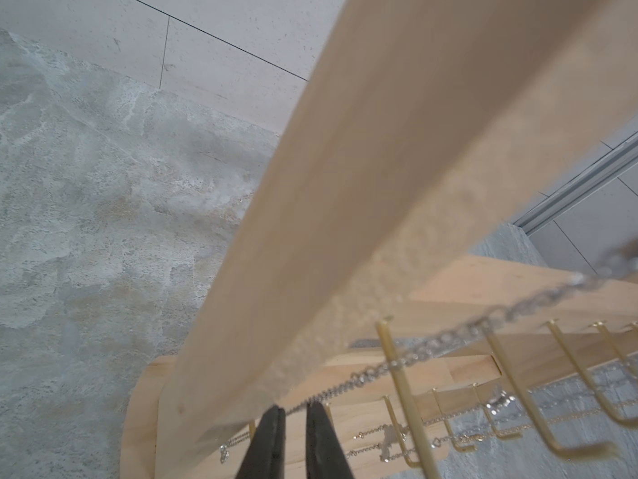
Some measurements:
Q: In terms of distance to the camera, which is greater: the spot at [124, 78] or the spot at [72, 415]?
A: The spot at [124, 78]
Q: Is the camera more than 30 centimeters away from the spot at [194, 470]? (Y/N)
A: N
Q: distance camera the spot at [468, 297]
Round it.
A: 8 centimeters
